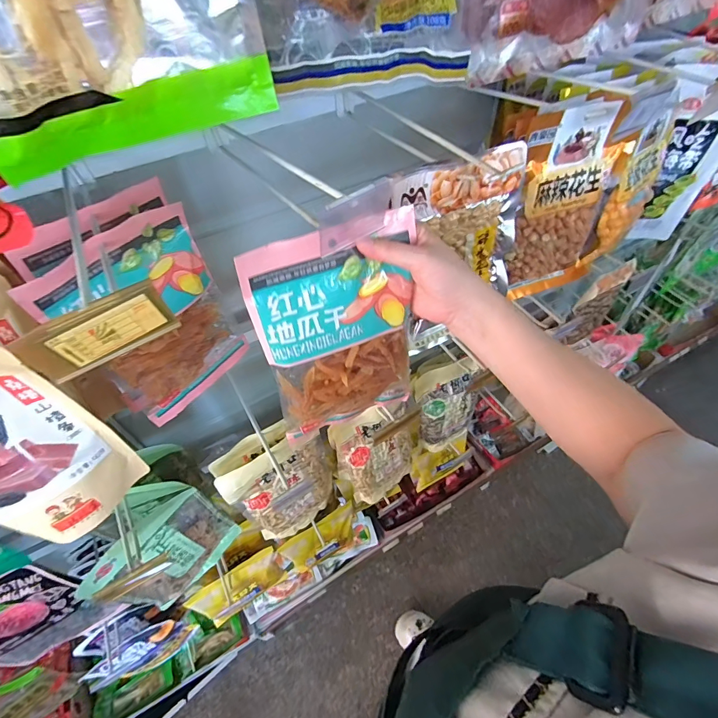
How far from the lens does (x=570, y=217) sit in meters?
0.506

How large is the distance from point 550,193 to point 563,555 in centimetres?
134.7

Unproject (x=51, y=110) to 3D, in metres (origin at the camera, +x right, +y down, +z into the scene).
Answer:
(-0.161, -0.130, 0.204)

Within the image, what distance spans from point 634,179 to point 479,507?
4.233ft

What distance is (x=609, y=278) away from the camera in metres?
0.776

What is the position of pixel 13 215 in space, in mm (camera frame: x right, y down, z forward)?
(-208, -86, 235)

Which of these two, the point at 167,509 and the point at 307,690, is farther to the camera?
the point at 307,690

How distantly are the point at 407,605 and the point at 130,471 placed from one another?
1.225 meters

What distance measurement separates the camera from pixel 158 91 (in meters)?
0.225

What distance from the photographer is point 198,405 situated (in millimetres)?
870

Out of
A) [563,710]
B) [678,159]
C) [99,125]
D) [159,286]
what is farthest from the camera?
[678,159]

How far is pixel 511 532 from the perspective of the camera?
4.629 feet

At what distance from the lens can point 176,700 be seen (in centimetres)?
123.8

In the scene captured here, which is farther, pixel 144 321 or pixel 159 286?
pixel 159 286

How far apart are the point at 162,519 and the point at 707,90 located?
3.226 feet

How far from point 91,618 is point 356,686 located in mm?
1005

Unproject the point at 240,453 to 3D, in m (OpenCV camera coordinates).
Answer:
(-0.188, 0.151, 0.620)

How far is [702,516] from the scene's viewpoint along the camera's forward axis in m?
0.225

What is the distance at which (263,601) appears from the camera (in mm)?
1148

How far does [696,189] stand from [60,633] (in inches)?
49.49

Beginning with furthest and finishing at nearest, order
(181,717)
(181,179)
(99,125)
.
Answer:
(181,717), (181,179), (99,125)

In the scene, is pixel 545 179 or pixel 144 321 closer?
pixel 144 321

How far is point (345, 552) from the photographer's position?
4.061 feet
